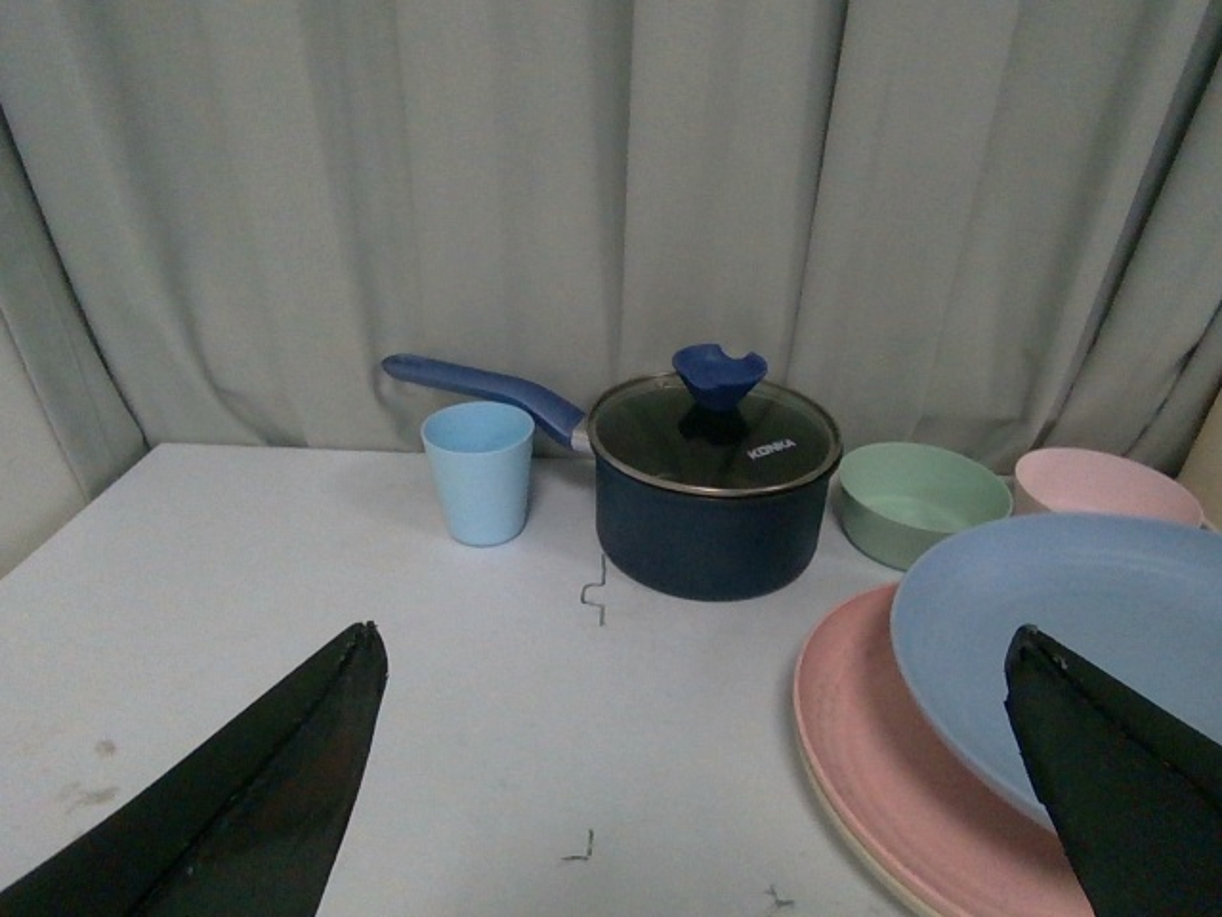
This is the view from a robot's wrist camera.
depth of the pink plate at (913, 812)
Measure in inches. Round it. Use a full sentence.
The distance from the camera to the pink plate at (913, 812) is 14 in.
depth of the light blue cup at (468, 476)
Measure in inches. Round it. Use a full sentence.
The distance from the camera to the light blue cup at (468, 476) is 20 in.
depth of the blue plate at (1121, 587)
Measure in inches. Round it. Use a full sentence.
The distance from the camera to the blue plate at (1121, 587) is 17 in.
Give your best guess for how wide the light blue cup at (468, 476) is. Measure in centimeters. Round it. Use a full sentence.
In reality, the light blue cup at (468, 476) is 6 cm wide.
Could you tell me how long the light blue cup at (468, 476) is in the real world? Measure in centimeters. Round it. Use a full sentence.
The real-world length of the light blue cup at (468, 476) comes to approximately 10 cm.
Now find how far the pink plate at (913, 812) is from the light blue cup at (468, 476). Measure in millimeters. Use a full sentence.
The distance of the light blue cup at (468, 476) from the pink plate at (913, 812) is about 320 mm.
